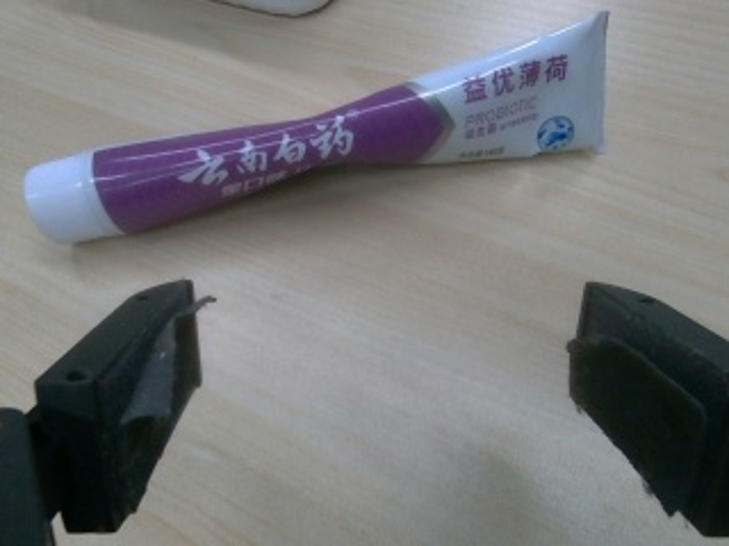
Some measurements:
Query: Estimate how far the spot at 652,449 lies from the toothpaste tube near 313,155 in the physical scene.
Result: Roughly 11.3 centimetres.
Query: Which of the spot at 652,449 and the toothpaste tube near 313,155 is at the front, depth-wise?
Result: the spot at 652,449
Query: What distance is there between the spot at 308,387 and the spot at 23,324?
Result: My estimate is 9.4 centimetres.
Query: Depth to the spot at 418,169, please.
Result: The depth is 18.0 centimetres.
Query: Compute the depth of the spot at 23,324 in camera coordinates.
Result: Roughly 15.0 centimetres from the viewpoint.
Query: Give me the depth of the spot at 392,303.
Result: About 15.1 centimetres.
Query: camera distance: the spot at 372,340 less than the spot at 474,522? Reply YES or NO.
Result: NO
